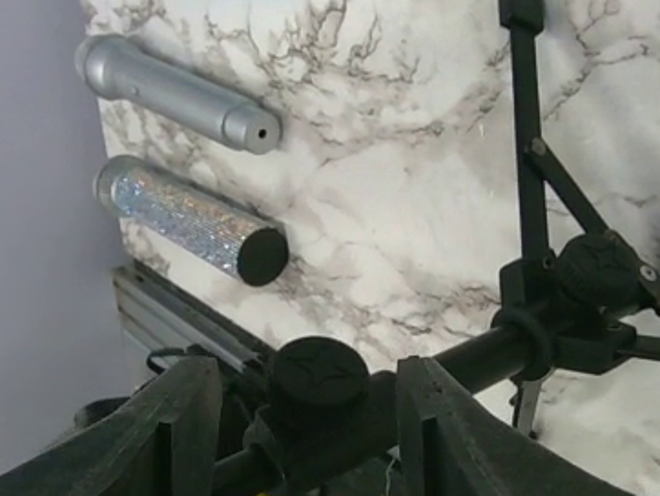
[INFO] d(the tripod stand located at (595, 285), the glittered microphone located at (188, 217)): 32 centimetres
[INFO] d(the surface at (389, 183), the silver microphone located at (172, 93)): 18 centimetres
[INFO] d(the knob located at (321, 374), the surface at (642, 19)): 15 centimetres
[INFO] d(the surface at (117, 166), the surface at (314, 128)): 24 centimetres
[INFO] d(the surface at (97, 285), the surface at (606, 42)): 63 centimetres
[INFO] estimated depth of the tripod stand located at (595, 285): 20 centimetres
